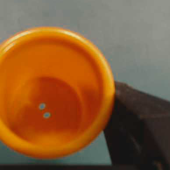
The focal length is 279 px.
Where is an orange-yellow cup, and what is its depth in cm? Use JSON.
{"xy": [47, 92], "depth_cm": 15.6}
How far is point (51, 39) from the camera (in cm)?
12.8
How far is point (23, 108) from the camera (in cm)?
15.3
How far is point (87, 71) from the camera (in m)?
0.133
